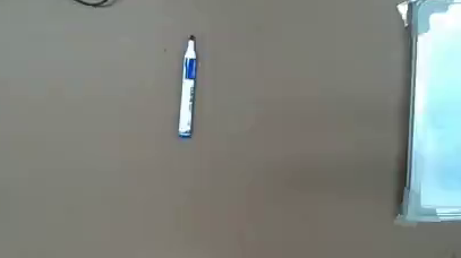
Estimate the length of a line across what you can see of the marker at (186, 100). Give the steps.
True size ≈ 13.5 cm
Edge pixels: (184, 137), (191, 37)
Size in pixels = sqrt((191 - 184)^2 + (137 - 37)^2) = 100 px
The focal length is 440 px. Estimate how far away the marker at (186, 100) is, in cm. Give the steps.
Distance from the camera = focal length * true size / size in pixels = 440 * 13.5 / 100 = 59.4 cm
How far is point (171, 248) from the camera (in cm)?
63.5
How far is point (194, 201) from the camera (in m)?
0.622
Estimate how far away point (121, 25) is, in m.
0.587
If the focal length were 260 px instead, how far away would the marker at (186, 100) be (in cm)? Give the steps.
Distance from the camera = focal length * true size / size in pixels = 260 * 13.5 / 100 = 35.1 cm
